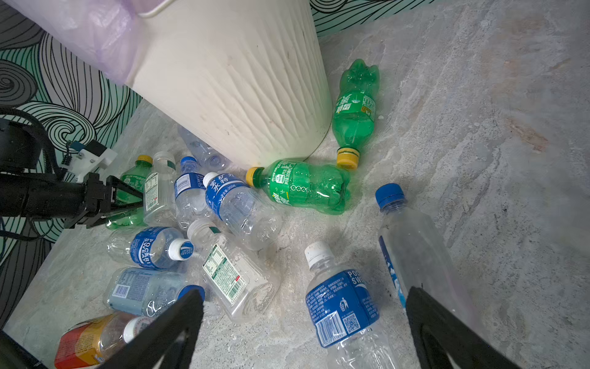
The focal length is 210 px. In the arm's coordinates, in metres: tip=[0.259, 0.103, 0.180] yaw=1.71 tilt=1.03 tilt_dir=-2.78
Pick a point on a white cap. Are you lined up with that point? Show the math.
White cap: at (318, 251)
Spot straight below the gripper: (345, 304)
Error right in the picture ≈ -0.027 m
Error up in the picture ≈ 0.050 m
Picture right, in the arm's axes = (cos(yaw), sin(yaw)) = (cos(1.71), sin(1.71)) = (-0.139, 0.990)
Picture up, in the arm's axes = (-sin(yaw), cos(yaw)) = (-0.990, -0.139)
Move = error right × picture right + error up × picture up = -0.027 × (-0.139, 0.990) + 0.050 × (-0.990, -0.139) = (-0.046, -0.034) m
New position = tip + move = (0.259, 0.103) + (-0.046, -0.034) = (0.213, 0.069) m
Distance to move = √((-0.046)² + (-0.034)²) = 0.057 m
Lined up (within 0.02 m)? 0.057 ≥ 0.02, so no
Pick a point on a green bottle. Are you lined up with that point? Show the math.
Green bottle: at (353, 122)
Spot straight below the gripper: (345, 304)
Error right in the picture ≈ 0.033 m
Error up in the picture ≈ 0.205 m
Picture right, in the arm's axes = (cos(yaw), sin(yaw)) = (cos(1.71), sin(1.71)) = (-0.139, 0.990)
Picture up, in the arm's axes = (-sin(yaw), cos(yaw)) = (-0.990, -0.139)
Move = error right × picture right + error up × picture up = 0.033 × (-0.139, 0.990) + 0.205 × (-0.990, -0.139) = (-0.208, 0.004) m
New position = tip + move = (0.259, 0.103) + (-0.208, 0.004) = (0.051, 0.107) m
Distance to move = √((-0.208)² + 0.004²) = 0.208 m
Lined up (within 0.02 m)? 0.208 ≥ 0.02, so no
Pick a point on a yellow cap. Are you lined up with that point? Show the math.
Yellow cap: at (347, 159)
Spot straight below the gripper: (345, 304)
Error right in the picture ≈ 0.017 m
Error up in the picture ≈ 0.159 m
Picture right, in the arm's axes = (cos(yaw), sin(yaw)) = (cos(1.71), sin(1.71)) = (-0.139, 0.990)
Picture up, in the arm's axes = (-sin(yaw), cos(yaw)) = (-0.990, -0.139)
Move = error right × picture right + error up × picture up = 0.017 × (-0.139, 0.990) + 0.159 × (-0.990, -0.139) = (-0.160, -0.005) m
New position = tip + move = (0.259, 0.103) + (-0.160, -0.005) = (0.099, 0.098) m
Distance to move = √((-0.160)² + (-0.005)²) = 0.160 m
Lined up (within 0.02 m)? 0.160 ≥ 0.02, so no
